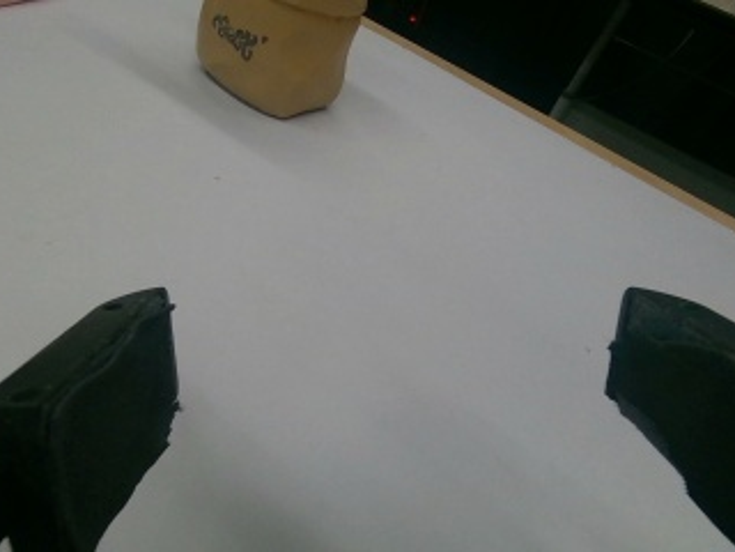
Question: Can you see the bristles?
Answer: No

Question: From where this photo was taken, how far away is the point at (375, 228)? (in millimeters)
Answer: About 227 mm

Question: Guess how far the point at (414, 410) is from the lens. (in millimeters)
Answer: About 162 mm

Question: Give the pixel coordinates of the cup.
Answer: (279, 54)

